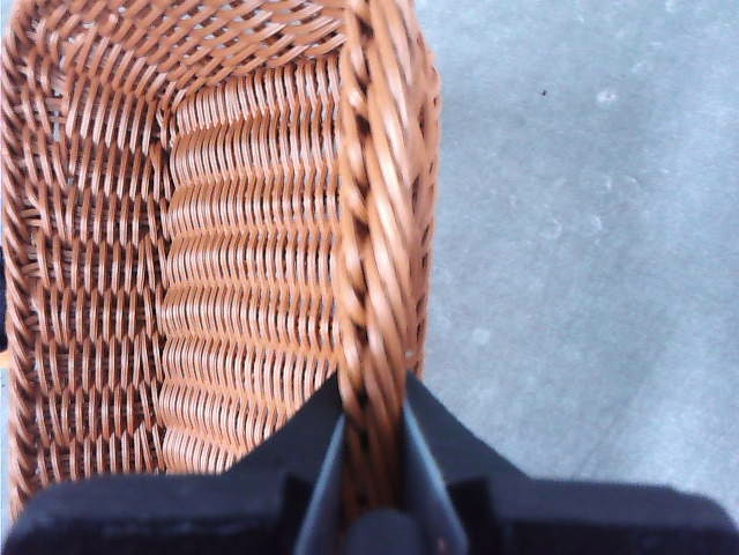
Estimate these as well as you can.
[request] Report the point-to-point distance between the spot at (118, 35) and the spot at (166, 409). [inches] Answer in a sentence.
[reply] As the crow flies, the spot at (118, 35) to the spot at (166, 409) is 6.1 in.
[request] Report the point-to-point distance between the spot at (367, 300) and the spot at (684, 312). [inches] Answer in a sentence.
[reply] As the crow flies, the spot at (367, 300) to the spot at (684, 312) is 11.1 in.
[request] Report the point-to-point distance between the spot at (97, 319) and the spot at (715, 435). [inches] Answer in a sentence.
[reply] As the crow flies, the spot at (97, 319) to the spot at (715, 435) is 12.7 in.
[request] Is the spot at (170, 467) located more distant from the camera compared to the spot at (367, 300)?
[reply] Yes.
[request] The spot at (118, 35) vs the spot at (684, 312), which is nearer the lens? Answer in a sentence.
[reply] The spot at (118, 35) and the spot at (684, 312) differ in depth, and the closer of them is the spot at (118, 35).
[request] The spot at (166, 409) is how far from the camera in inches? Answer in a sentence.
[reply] From the lens, the spot at (166, 409) is about 9.2 in away.
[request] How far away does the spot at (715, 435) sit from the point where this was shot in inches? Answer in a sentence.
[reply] The range from the camera to the spot at (715, 435) is 11.5 in.
